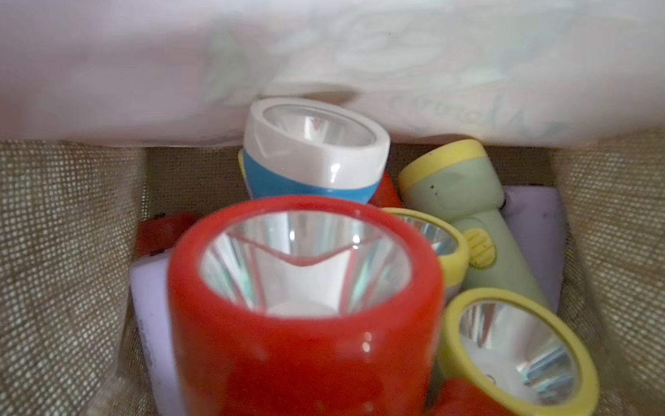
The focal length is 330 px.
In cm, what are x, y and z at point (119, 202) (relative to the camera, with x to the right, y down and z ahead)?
(-10.2, -0.3, 14.7)

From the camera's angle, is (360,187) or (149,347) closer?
(360,187)

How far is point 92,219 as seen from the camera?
0.414 ft

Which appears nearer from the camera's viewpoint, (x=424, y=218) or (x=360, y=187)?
(x=360, y=187)

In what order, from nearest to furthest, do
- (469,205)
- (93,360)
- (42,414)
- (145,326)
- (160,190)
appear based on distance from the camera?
(42,414) → (93,360) → (145,326) → (469,205) → (160,190)

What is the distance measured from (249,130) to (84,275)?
0.294 ft

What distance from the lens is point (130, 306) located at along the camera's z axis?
0.474 feet

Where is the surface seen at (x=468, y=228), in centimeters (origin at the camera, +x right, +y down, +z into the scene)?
(6.0, 0.9, 15.5)

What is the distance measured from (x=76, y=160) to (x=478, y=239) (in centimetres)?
17.3

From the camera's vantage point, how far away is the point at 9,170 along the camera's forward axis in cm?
9.0

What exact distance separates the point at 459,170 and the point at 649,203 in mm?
63

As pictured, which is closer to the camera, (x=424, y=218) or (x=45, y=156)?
(x=45, y=156)

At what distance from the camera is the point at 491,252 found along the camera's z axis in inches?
5.89

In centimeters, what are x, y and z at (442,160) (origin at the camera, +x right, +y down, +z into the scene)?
(5.0, -2.0, 15.8)

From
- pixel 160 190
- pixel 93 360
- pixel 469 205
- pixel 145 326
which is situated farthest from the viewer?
pixel 160 190

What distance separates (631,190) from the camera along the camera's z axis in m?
0.14

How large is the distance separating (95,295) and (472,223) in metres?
0.16

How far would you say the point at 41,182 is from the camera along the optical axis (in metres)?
0.10

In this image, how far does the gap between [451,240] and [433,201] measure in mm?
26

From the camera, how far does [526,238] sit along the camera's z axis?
6.78 inches

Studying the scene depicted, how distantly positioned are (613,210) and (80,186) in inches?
8.36

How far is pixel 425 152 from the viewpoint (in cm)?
16.8

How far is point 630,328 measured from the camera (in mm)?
128
